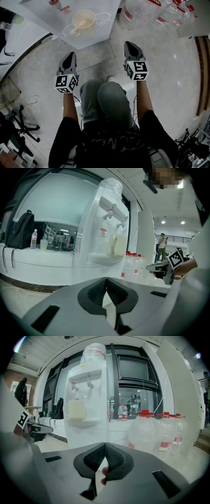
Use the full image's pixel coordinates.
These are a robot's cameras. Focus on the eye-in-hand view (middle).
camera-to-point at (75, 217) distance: 62.5 cm
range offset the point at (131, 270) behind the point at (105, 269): 31.5 cm
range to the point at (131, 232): 133.5 cm
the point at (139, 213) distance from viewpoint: 112.5 cm
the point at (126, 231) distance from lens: 33.0 cm
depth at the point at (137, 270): 72.9 cm
